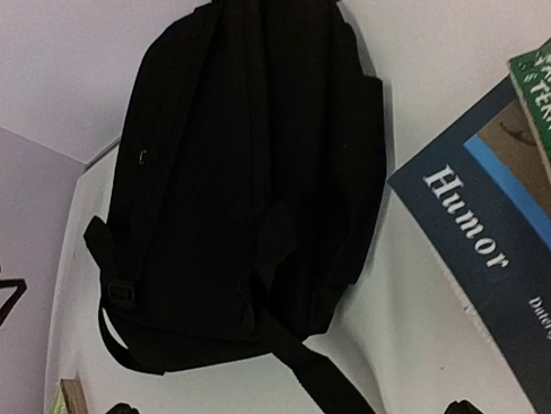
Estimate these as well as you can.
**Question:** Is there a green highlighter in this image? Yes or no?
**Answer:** No

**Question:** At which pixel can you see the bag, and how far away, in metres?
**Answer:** column 246, row 163, 0.325m

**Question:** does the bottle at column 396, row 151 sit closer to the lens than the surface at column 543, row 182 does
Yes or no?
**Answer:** Not in frame

